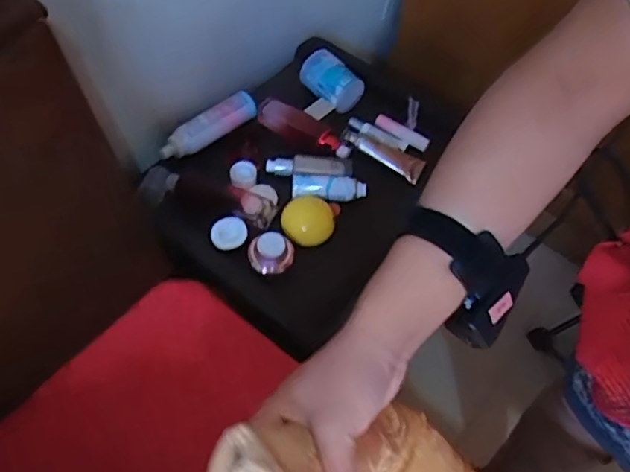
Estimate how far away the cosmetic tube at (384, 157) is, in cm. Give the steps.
Edge pixels: (342, 134), (421, 173)
Actual span: about 13.1 cm
Span in pixels = sqrt((421 - 342)^2 + (173 - 134)^2) = 88 px
Focal length: about 570 px
Depth = focal length * actual span / span in pixels = 570 * 13.1 / 88 = 84.9 cm
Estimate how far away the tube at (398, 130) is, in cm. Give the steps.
Edge pixels: (376, 117), (427, 147)
Actual span: about 9.1 cm
Span in pixels = sqrt((427 - 376)^2 + (147 - 117)^2) = 59 px
Depth = focal length * actual span / span in pixels = 570 * 9.1 / 59 = 87.9 cm
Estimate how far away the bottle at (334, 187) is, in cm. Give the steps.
Edge pixels: (291, 187), (367, 190)
Actual span: about 10.6 cm
Span in pixels = sqrt((367 - 291)^2 + (190 - 187)^2) = 76 px
Depth = focal length * actual span / span in pixels = 570 * 10.6 / 76 = 79.5 cm
